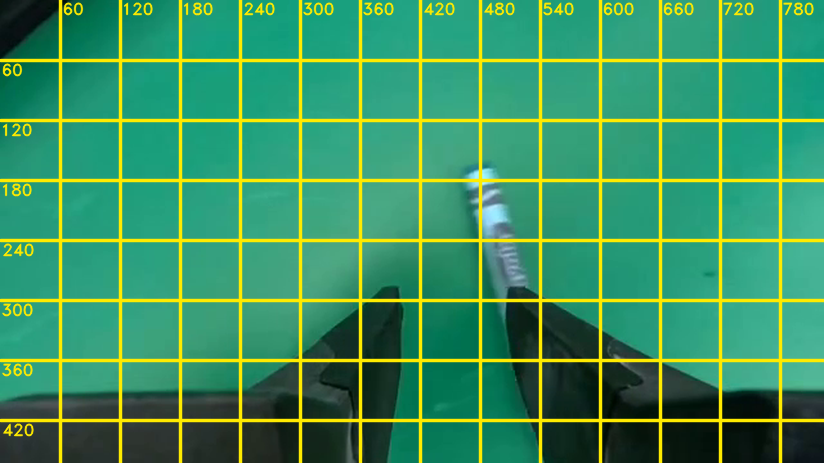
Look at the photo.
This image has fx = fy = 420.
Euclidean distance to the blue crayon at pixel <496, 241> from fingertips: 3 cm.
